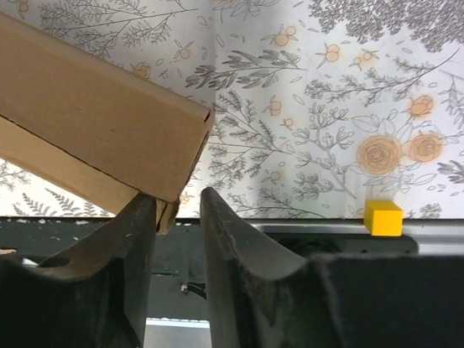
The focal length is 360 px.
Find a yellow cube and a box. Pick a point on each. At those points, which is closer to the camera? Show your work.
Yellow cube: at (382, 211), depth ≈ 33.0 cm
Box: at (21, 94), depth ≈ 14.8 cm
Compare the depths: 14.8 < 33.0
Closer to the camera: box
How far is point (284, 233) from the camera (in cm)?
37.1
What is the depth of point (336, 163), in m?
0.348
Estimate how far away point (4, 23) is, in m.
0.161
